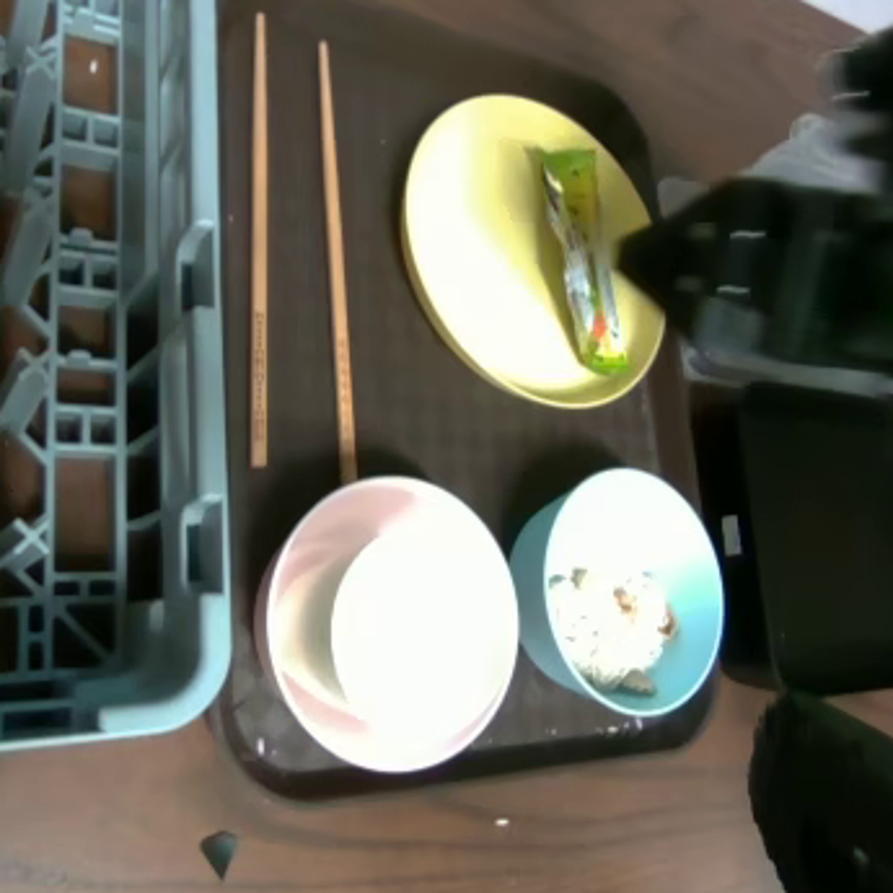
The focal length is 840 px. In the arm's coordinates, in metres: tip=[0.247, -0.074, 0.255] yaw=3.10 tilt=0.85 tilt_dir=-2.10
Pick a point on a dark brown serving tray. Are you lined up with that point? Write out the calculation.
Dark brown serving tray: pixel (506, 451)
Going straight down, the gripper lands at: (40, 693)
Offset right in the image ≈ 0.237 m
Offset up in the image ≈ 0.124 m
Image right, in the arm's axes = (cos(yaw), sin(yaw)) = (cos(3.10), sin(3.10)) = (-0.999, 0.042)
Image up, in the arm's axes = (-sin(yaw), cos(yaw)) = (-0.042, -0.999)
Move = offset right × image right + offset up × image up = 0.237 × (-0.999, 0.042) + 0.124 × (-0.042, -0.999) = (-0.242, -0.114) m
Target = tip + move = (0.247, -0.074) + (-0.242, -0.114) = (0.005, -0.188) m
Length of the move = √((-0.242)² + (-0.114)²) = 0.268 m
Lined up (within 0.02 m)? 0.268 ≥ 0.02, so no
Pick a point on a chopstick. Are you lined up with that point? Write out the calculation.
Chopstick: pixel (327, 117)
Going straight down, the gripper lands at: (40, 693)
Offset right in the image ≈ 0.123 m
Offset up in the image ≈ 0.288 m
Image right, in the arm's axes = (cos(yaw), sin(yaw)) = (cos(3.10), sin(3.10)) = (-0.999, 0.042)
Image up, in the arm's axes = (-sin(yaw), cos(yaw)) = (-0.042, -0.999)
Move = offset right × image right + offset up × image up = 0.123 × (-0.999, 0.042) + 0.288 × (-0.042, -0.999) = (-0.135, -0.283) m
Target = tip + move = (0.247, -0.074) + (-0.135, -0.283) = (0.112, -0.357) m
Length of the move = √((-0.135)² + (-0.283)²) = 0.314 m
Lined up (within 0.02 m)? 0.314 ≥ 0.02, so no
